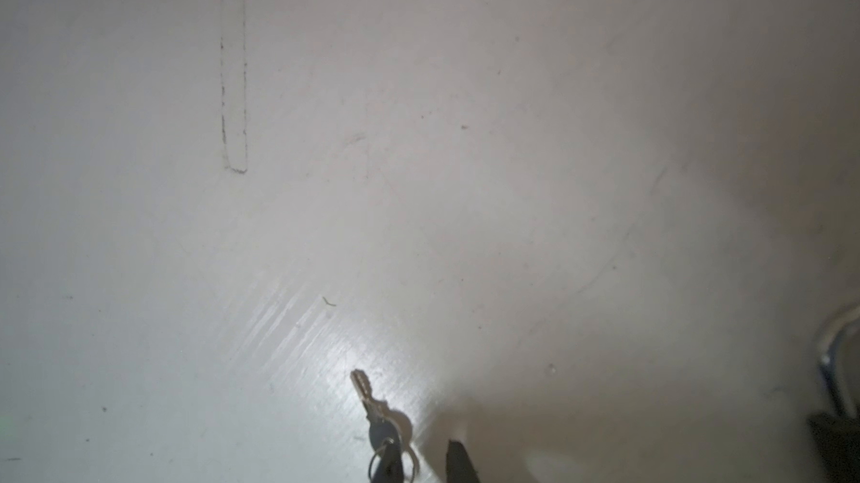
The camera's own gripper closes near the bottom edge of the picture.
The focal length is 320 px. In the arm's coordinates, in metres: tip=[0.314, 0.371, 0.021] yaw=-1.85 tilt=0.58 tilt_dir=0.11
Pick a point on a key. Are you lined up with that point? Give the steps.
Key: pixel (383, 427)
Where the gripper would land: (431, 441)
Error right in the picture: about -0.017 m
Error up in the picture: about 0.002 m
Picture right, in the arm's axes = (cos(yaw), sin(yaw)) = (cos(-1.85), sin(-1.85)) = (-0.276, -0.961)
Picture up, in the arm's axes = (-sin(yaw), cos(yaw)) = (0.961, -0.276)
Move = error right * picture right + error up * picture up = -0.017 * (-0.276, -0.961) + 0.002 * (0.961, -0.276) = (0.007, 0.016) m
Target = tip + move = (0.314, 0.371) + (0.007, 0.016) = (0.321, 0.387) m
Distance to move = sqrt(0.007^2 + 0.016^2) = 0.017 m
Lined up (within 0.02 m)? 0.017 < 0.02, so yes
